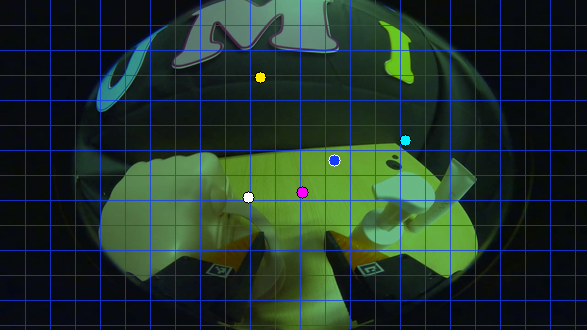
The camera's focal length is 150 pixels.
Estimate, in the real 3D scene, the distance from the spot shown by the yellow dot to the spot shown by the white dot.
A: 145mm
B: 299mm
B: 299mm
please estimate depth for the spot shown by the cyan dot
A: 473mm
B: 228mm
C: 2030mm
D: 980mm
A: 473mm
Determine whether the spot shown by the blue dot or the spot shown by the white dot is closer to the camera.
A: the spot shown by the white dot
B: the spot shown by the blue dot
A: the spot shown by the white dot
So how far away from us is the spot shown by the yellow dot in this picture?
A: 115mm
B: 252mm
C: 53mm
B: 252mm
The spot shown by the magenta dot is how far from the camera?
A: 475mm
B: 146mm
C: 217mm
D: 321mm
D: 321mm
